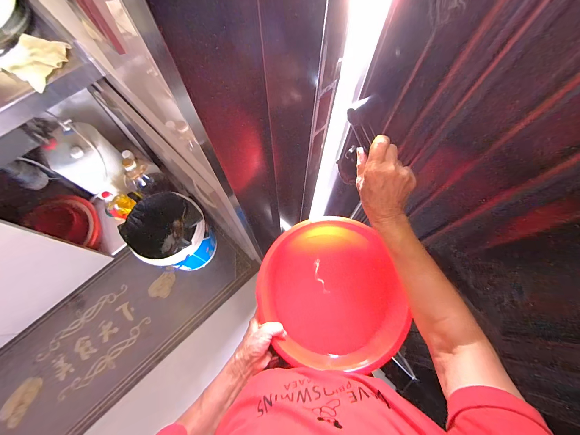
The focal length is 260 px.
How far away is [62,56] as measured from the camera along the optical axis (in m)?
0.633

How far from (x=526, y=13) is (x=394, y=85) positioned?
140 mm

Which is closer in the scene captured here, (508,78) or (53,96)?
(508,78)

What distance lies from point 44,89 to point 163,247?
2.445 feet

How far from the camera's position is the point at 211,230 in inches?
54.22

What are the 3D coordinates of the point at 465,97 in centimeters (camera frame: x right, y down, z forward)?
(20.1, -13.7, 29.7)

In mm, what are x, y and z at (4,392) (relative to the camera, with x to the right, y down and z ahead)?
(-1273, 782, 1162)

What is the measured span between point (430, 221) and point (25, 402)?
1.718m

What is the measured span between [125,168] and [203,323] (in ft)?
2.621

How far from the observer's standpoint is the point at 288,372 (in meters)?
0.376

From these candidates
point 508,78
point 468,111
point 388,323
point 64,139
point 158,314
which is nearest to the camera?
point 508,78

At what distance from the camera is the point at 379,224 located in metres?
0.380

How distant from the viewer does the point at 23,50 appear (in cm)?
65.1

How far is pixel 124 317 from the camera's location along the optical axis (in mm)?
1263

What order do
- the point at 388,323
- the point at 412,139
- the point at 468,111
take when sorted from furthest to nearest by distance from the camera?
the point at 388,323 → the point at 412,139 → the point at 468,111

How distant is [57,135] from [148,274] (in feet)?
2.366

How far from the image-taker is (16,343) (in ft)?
4.034

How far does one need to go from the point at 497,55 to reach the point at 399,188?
17.1 cm

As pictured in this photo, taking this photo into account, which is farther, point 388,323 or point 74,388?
point 74,388

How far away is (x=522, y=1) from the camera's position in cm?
21.2

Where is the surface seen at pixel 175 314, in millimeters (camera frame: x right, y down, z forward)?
(-588, 497, 1337)

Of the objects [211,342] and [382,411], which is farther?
[211,342]

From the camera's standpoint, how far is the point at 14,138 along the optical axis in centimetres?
87.8
